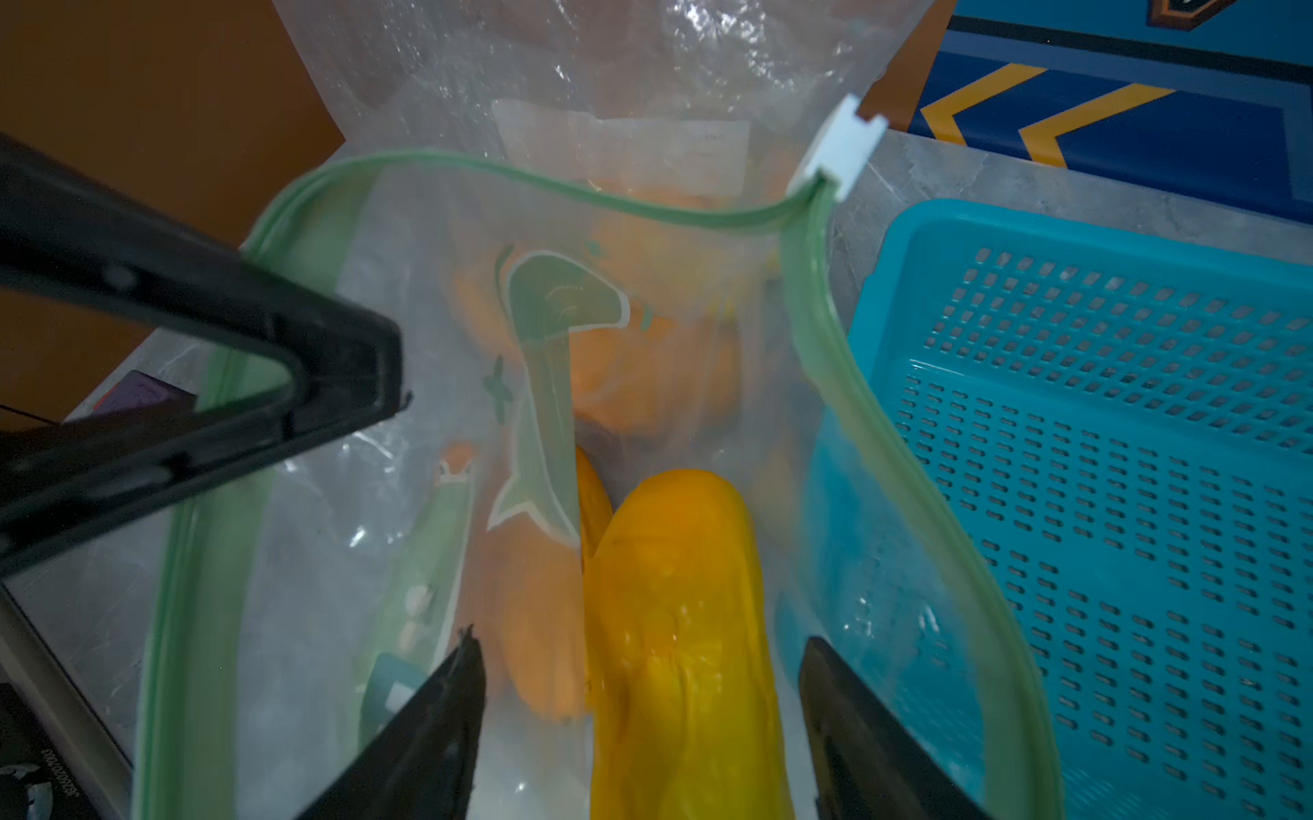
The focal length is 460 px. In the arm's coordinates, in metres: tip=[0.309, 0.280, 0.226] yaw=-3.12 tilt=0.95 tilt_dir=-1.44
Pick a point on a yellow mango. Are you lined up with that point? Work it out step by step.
Yellow mango: pixel (686, 721)
Going straight down, the gripper lands at: (655, 662)
Gap right in the picture ≈ 0.007 m
Gap up in the picture ≈ -0.011 m
Picture right, in the arm's axes = (cos(yaw), sin(yaw)) = (cos(-3.12), sin(-3.12)) = (-1.000, -0.022)
Picture up, in the arm's axes = (-sin(yaw), cos(yaw)) = (0.022, -1.000)
Move = gap right · picture right + gap up · picture up = 0.007 · (-1.000, -0.022) + (-0.011) · (0.022, -1.000) = (-0.007, 0.011) m
Goal = tip + move = (0.309, 0.280) + (-0.007, 0.011) = (0.302, 0.291) m
Distance to move = √((-0.007)² + 0.011²) = 0.013 m
Lined up (within 0.02 m)? 0.013 < 0.02, so yes
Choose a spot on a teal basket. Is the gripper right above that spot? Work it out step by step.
Teal basket: pixel (1087, 368)
Going straight down, the gripper lands at: (655, 662)
Gap right in the picture ≈ 0.251 m
Gap up in the picture ≈ 0.153 m
Picture right, in the arm's axes = (cos(yaw), sin(yaw)) = (cos(-3.12), sin(-3.12)) = (-1.000, -0.022)
Picture up, in the arm's axes = (-sin(yaw), cos(yaw)) = (0.022, -1.000)
Move = gap right · picture right + gap up · picture up = 0.251 · (-1.000, -0.022) + 0.153 · (0.022, -1.000) = (-0.248, -0.159) m
Goal = tip + move = (0.309, 0.280) + (-0.248, -0.159) = (0.061, 0.121) m
Distance to move = √((-0.248)² + (-0.159)²) = 0.295 m
Lined up (within 0.02 m)? 0.295 ≥ 0.02, so no
